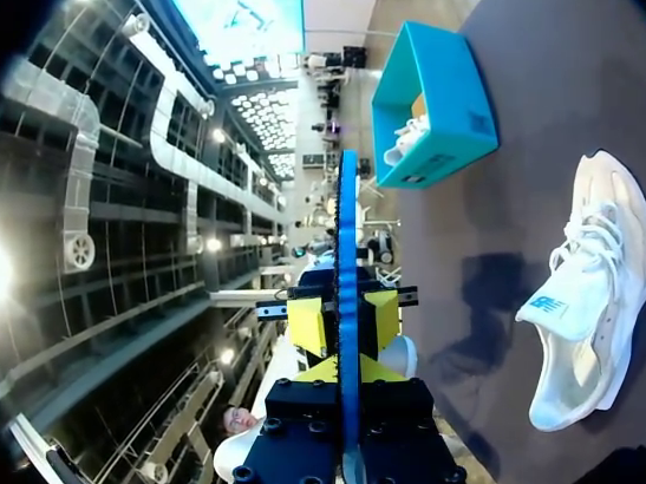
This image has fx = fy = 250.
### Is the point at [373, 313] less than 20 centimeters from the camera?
yes

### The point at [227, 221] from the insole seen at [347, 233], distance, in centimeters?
I get 756.5 centimeters.

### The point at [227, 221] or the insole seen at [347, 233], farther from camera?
It's the point at [227, 221].

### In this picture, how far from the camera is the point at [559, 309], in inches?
It's roughly 4.1 inches from the lens.

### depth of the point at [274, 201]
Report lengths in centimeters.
Roughly 716.0 centimeters from the viewpoint.

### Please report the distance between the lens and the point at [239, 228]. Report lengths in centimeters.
Approximately 721.6 centimeters.

